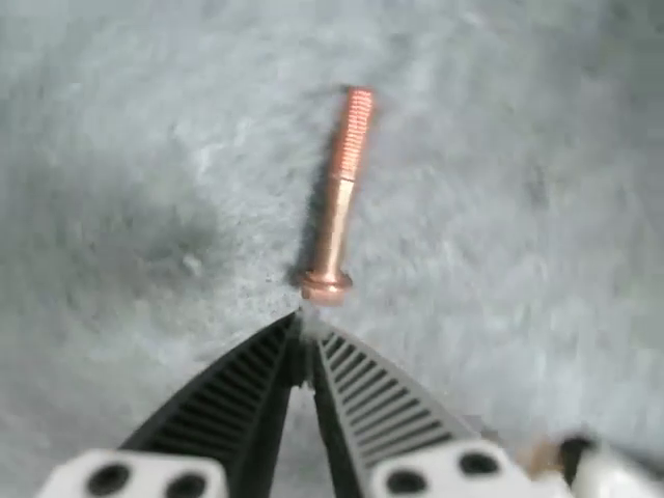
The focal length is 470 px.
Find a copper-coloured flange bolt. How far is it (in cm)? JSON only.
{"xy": [326, 284], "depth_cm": 16.3}
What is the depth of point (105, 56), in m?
0.155
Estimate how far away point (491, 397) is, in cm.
18.4
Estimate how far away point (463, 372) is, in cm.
18.2
